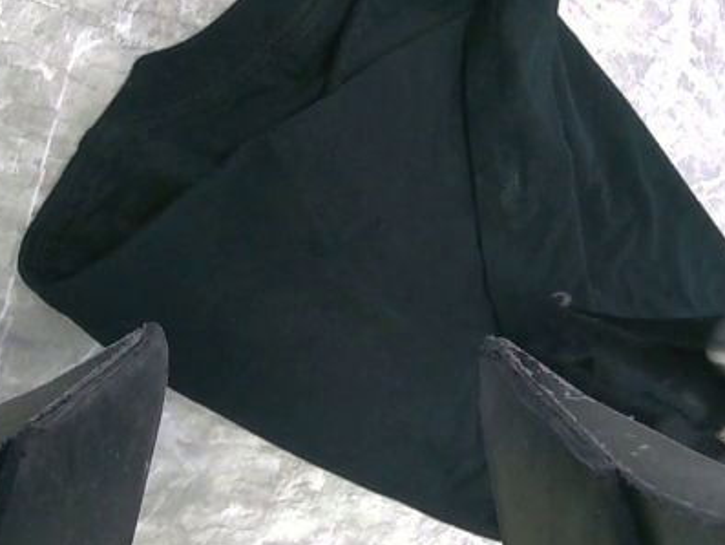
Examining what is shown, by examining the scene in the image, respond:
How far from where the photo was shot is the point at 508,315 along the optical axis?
371mm

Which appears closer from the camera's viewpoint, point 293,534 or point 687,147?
point 293,534

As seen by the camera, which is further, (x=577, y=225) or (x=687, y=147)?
(x=687, y=147)

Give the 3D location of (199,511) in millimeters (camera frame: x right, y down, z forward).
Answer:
(-68, 99, 296)

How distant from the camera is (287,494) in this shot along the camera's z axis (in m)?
0.32

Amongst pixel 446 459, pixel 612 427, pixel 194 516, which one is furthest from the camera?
pixel 446 459

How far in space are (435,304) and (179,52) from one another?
16.0 centimetres

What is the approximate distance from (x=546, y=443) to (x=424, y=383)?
0.24 m

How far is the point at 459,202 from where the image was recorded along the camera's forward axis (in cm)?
33.4

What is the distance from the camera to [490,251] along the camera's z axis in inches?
13.95

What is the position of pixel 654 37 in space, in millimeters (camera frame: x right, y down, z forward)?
(170, -137, 415)

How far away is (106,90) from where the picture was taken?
237 millimetres

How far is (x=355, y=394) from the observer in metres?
0.32

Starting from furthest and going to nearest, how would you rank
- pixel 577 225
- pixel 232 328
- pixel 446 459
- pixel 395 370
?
pixel 577 225 → pixel 446 459 → pixel 395 370 → pixel 232 328

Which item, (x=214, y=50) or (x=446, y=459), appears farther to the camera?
(x=446, y=459)

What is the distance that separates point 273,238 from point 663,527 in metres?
0.22

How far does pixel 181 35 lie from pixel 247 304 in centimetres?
10.0

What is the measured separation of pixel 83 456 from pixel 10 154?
0.15 metres

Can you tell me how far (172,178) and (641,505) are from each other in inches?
8.25

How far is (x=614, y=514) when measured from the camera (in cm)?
7.5

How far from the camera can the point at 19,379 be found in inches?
9.45

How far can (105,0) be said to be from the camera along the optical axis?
23.0cm

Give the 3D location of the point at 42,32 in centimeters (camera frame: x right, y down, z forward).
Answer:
(-10.1, -7.6, 22.1)
